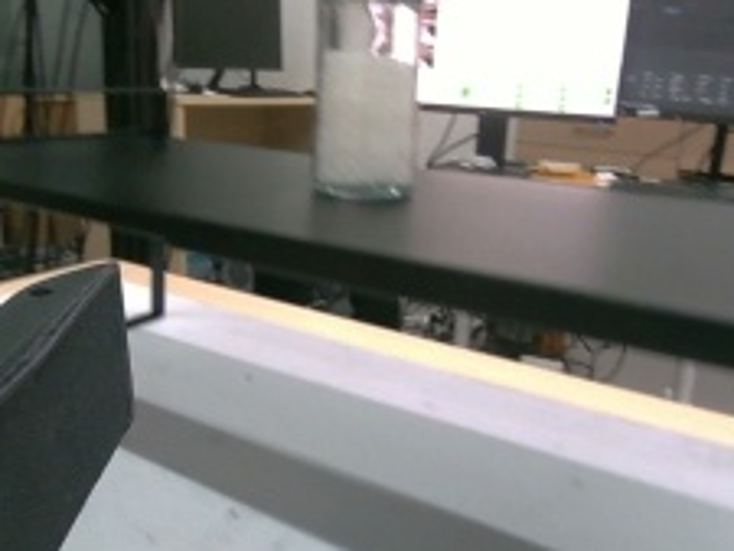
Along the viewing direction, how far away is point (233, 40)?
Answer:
about 3.290 meters
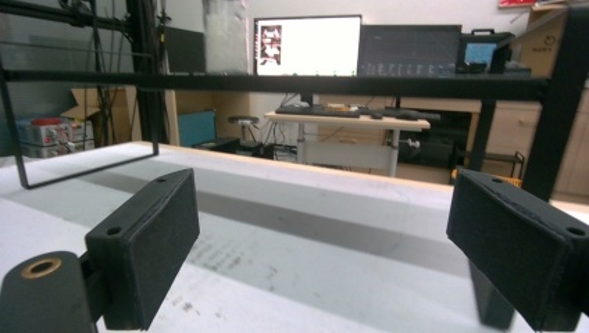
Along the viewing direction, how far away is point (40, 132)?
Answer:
about 2.671 meters
